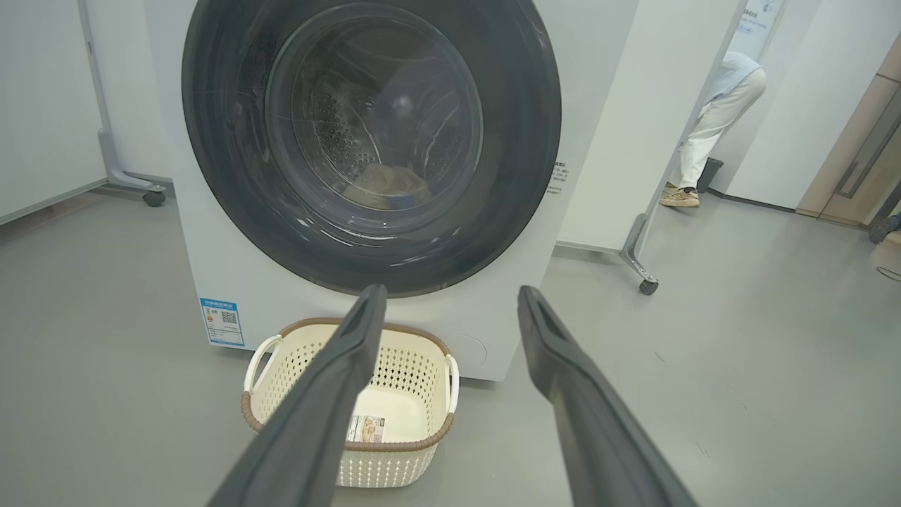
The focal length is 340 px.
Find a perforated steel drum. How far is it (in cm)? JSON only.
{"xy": [331, 127], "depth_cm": 48.8}
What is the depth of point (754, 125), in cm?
281.4
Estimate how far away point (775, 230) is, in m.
2.311
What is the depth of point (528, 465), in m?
0.551
